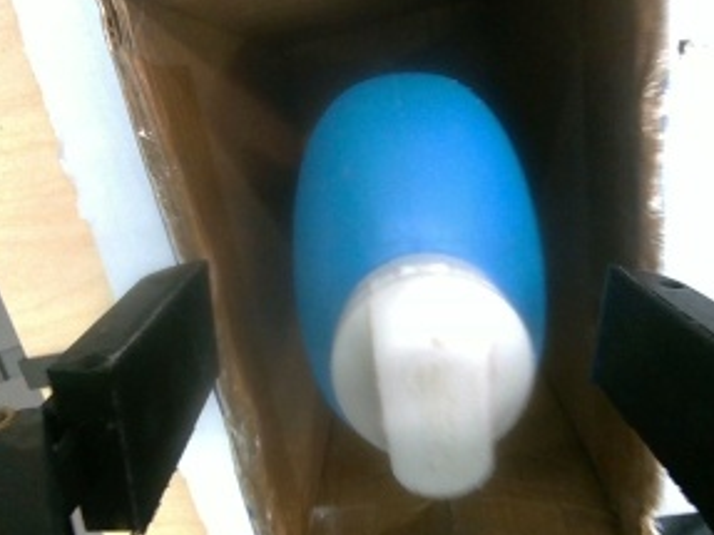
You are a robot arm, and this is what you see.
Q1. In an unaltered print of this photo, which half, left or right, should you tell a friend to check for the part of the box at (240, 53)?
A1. left

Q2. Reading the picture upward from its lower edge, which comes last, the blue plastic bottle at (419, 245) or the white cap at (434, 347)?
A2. the blue plastic bottle

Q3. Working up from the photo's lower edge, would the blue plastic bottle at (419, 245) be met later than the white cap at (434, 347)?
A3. yes

